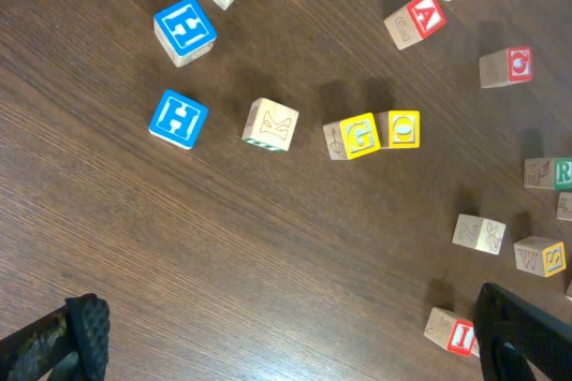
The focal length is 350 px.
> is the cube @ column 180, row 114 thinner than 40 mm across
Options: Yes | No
Yes
